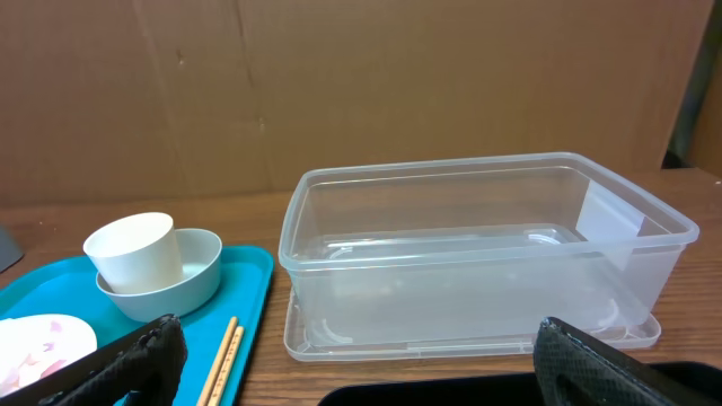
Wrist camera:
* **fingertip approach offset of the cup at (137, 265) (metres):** 0.20
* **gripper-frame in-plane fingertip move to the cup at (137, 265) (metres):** 0.20 to the left and 0.12 down
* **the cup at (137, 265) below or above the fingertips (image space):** above
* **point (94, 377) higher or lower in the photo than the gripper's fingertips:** lower
